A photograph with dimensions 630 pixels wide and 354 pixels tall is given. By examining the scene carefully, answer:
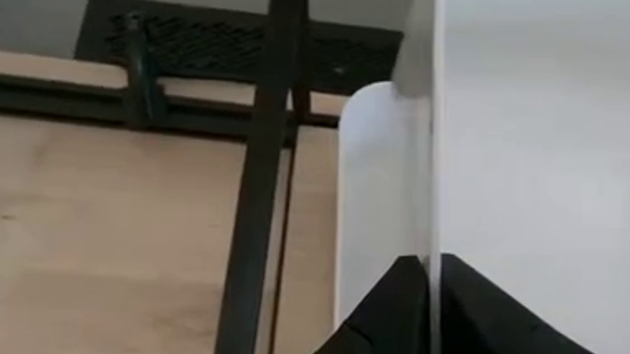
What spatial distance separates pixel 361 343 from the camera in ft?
0.23

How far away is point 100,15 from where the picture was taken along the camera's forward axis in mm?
719

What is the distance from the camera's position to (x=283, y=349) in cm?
28.6

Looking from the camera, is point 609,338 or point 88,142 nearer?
point 609,338

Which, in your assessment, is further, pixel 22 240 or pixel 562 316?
pixel 22 240

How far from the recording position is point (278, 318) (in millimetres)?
291

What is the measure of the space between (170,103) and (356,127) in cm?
16.0

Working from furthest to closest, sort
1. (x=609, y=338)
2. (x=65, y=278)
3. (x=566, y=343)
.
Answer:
1. (x=65, y=278)
2. (x=609, y=338)
3. (x=566, y=343)

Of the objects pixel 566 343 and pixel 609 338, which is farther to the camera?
pixel 609 338

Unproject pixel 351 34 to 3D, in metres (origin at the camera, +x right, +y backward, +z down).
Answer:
(0.052, -0.740, -0.196)

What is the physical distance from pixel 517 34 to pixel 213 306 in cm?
23.1

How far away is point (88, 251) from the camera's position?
336 mm

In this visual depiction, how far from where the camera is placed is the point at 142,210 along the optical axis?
0.35m

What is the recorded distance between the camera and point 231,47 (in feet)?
2.36

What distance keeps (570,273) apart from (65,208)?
11.47 inches

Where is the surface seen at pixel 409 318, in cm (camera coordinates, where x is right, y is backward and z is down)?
(1.4, -7.5, 2.0)

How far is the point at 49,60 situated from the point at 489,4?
304 mm

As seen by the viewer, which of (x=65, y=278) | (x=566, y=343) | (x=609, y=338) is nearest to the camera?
(x=566, y=343)

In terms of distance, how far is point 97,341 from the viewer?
31.8cm

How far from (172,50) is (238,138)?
1.272 feet

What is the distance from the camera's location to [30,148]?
35.7 cm

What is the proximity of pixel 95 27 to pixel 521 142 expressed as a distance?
2.140ft

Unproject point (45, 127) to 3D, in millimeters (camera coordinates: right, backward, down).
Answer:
(-170, -363, -32)
